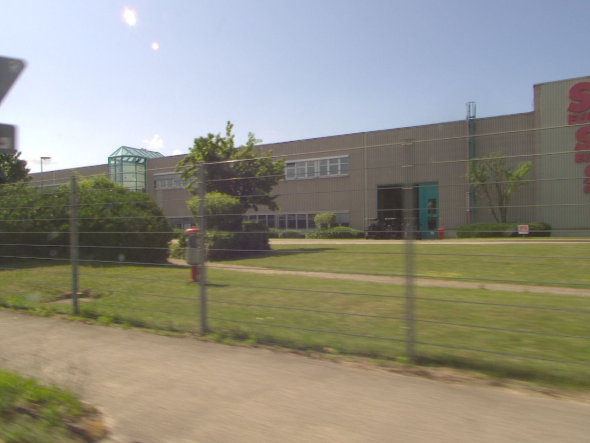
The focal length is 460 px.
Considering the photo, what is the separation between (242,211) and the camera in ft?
59.8

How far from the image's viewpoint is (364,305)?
21.3 feet

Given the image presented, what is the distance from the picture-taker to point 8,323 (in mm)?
6373

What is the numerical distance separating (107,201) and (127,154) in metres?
49.1

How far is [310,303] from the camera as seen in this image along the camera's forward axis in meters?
6.83

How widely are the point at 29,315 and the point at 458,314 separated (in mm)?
6306

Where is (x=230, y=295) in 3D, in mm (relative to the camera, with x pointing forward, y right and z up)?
(7901, -1134, -1244)

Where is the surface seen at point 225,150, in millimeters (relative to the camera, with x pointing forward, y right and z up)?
(19011, -2951, 2882)

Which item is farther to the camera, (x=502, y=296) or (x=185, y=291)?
(x=185, y=291)

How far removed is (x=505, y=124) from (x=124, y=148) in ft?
147

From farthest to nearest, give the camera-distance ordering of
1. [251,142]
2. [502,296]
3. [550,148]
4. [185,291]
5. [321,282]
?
[550,148], [251,142], [321,282], [185,291], [502,296]

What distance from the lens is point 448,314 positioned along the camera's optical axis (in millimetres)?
5899

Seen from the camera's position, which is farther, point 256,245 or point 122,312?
point 256,245

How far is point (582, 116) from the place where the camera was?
3793 cm

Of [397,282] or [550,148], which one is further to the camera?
[550,148]

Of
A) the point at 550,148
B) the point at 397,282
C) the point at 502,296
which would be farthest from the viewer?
the point at 550,148

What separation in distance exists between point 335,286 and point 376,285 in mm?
965

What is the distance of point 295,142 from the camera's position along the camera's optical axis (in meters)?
49.7

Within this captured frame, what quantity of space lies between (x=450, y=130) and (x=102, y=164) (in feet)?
154

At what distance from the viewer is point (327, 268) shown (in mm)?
13312

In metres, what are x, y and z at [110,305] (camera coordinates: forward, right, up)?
(7.53, -3.16, -1.38)

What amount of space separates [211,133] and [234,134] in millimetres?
1507

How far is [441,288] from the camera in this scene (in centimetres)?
917
